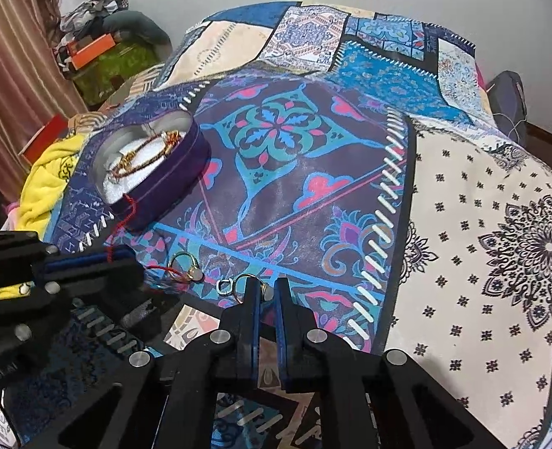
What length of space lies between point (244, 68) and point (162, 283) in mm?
278

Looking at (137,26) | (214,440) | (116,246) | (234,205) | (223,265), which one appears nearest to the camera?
(214,440)

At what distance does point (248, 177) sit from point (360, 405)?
0.518 feet

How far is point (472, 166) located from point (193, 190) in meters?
0.217

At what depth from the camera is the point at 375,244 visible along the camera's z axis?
0.148m

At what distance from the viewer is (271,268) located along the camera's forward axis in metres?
0.149

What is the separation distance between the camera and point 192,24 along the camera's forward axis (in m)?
1.160

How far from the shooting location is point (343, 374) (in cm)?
6.2

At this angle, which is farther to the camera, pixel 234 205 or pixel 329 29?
pixel 329 29

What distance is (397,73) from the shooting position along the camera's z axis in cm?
41.2

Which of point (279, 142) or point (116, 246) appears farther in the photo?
point (279, 142)

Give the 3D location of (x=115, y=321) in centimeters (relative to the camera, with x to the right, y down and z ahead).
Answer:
(-9.9, 6.1, 12.9)

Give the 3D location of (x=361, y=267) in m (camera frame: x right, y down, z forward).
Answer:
(0.050, 0.025, 0.143)

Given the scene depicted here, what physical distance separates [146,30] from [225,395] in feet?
5.869

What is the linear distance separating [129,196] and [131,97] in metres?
0.978

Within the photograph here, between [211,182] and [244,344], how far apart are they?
5.34 inches

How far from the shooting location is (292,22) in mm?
496

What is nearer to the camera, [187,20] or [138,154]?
[138,154]

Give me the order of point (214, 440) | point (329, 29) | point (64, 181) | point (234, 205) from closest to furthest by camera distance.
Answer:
point (214, 440)
point (234, 205)
point (64, 181)
point (329, 29)

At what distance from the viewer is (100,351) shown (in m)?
0.116

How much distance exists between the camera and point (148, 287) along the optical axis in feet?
0.477

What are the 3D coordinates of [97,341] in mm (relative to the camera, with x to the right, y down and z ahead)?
(-110, 74, 119)

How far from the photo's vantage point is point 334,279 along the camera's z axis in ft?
0.465
